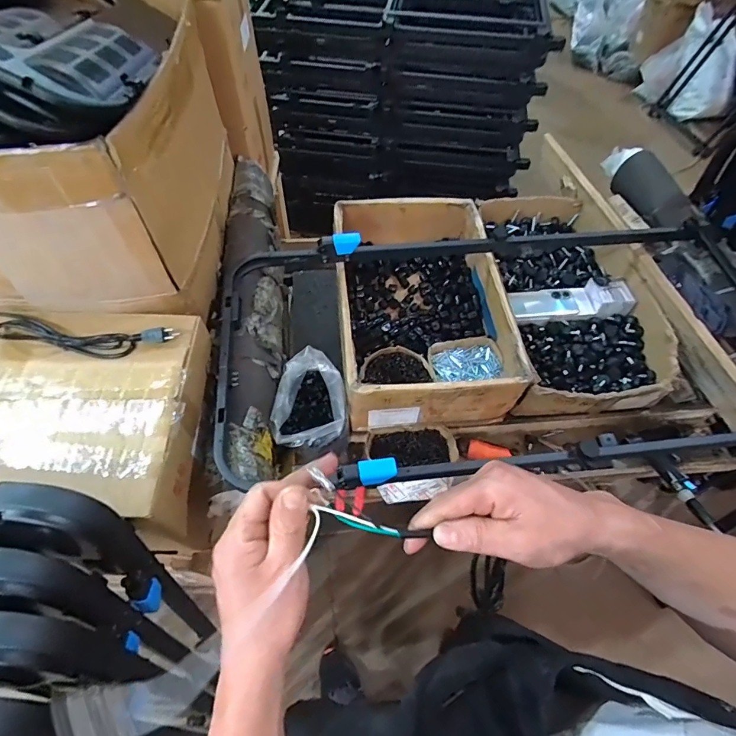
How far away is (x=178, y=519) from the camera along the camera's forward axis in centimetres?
65.9

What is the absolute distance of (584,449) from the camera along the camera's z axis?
0.645 metres

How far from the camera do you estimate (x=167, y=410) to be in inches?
25.40

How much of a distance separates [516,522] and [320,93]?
5.532 feet

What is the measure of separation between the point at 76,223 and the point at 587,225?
1204 millimetres

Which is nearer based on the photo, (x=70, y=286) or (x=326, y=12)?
(x=70, y=286)

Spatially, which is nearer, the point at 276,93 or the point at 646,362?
the point at 646,362

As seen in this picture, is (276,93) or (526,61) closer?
(526,61)

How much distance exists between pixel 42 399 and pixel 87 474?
16.2 centimetres

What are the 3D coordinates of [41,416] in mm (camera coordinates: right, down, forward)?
(-482, 72, 640)

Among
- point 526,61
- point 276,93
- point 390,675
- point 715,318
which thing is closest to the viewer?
point 715,318

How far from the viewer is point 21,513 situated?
46.7cm

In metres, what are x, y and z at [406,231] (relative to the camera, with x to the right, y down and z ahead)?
(0.099, -0.350, 1.109)

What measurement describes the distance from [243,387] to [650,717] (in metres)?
0.647

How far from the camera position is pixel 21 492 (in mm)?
473

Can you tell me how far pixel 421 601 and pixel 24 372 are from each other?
3.922ft

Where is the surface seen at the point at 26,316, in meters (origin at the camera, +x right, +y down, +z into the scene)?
(-0.568, -0.086, 0.720)

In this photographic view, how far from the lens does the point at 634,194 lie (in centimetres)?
125.7

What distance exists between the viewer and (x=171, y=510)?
2.074ft

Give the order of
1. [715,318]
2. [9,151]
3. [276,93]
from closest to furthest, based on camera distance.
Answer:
[9,151] < [715,318] < [276,93]

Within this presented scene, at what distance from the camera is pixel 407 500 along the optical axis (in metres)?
0.828

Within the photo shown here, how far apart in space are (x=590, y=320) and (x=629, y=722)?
897mm

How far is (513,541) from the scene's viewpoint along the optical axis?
330 millimetres
